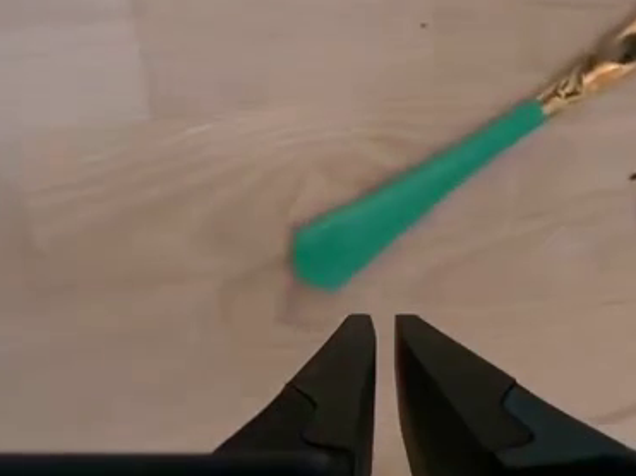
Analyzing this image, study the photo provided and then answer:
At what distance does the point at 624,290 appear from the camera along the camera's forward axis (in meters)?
0.218

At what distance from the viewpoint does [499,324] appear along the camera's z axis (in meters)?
0.204

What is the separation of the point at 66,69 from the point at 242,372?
10.3cm

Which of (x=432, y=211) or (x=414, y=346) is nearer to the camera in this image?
(x=414, y=346)

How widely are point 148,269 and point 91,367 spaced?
3.4cm

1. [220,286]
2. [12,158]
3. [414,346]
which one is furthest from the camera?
[220,286]

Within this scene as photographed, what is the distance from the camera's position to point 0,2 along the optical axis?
0.144m

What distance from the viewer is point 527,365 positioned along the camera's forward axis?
210 millimetres

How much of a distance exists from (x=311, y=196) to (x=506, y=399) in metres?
0.115

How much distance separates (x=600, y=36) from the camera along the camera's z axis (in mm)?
196

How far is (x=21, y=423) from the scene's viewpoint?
0.531 feet

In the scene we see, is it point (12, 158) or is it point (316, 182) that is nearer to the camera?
point (12, 158)

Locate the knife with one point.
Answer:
(513,127)

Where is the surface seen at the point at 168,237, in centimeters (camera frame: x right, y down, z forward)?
(-4.4, 0.0, 16.5)

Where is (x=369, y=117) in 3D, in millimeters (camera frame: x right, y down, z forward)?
(16, -38, 177)

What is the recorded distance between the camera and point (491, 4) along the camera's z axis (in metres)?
0.182

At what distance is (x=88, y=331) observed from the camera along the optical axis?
0.535 feet

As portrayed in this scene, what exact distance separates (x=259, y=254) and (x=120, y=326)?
0.046 meters
